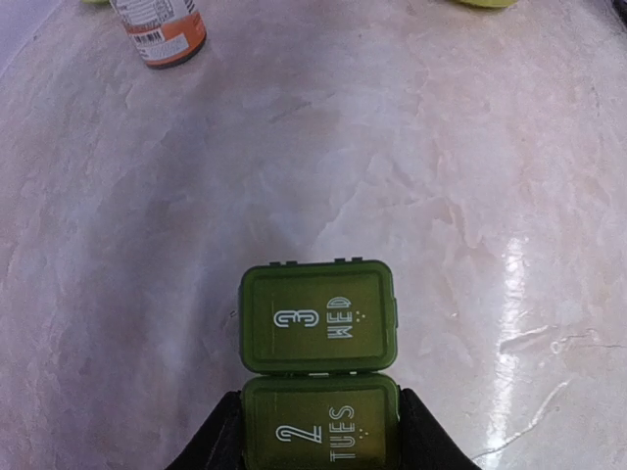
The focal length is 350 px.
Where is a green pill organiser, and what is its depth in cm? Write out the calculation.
Location: (323, 317)
Edges: (240, 318), (396, 314)
Apparent size = √((396 − 240)² + (318 − 314)²) = 156 px
Real size ≈ 4.0 cm
Depth = focal length × real size / apparent size = 350 × 4.0 / 156 = 9.0 cm
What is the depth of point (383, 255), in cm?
15.7
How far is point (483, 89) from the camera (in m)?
0.188
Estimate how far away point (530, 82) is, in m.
0.190
